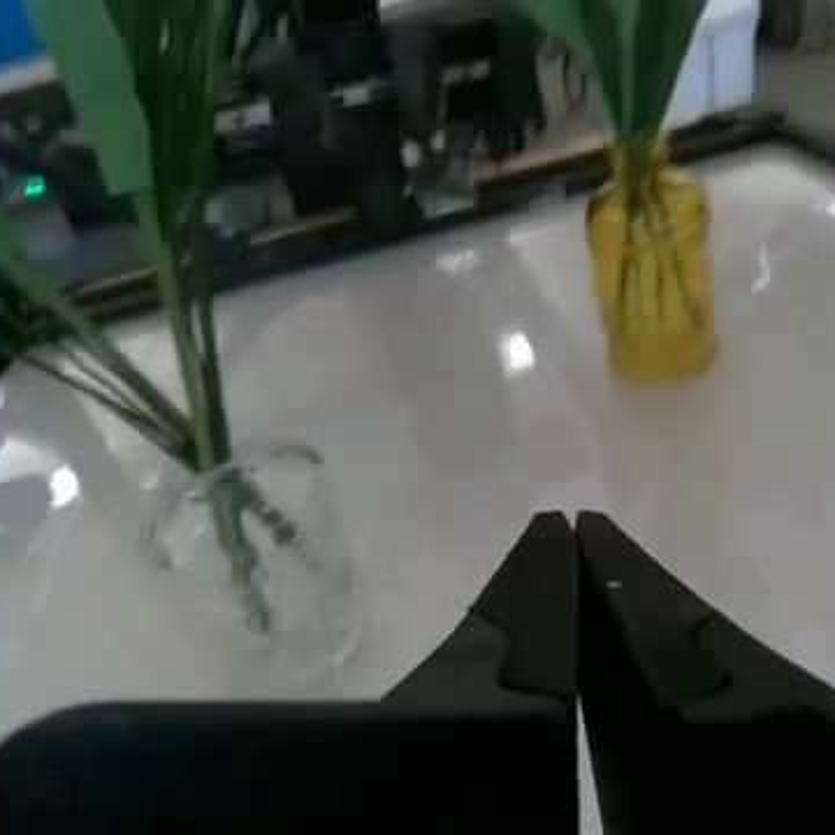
- true width of the yellow vase at (648, 207): 60 millimetres.
- the yellow vase at (648, 207) longest dimension: 125 millimetres.
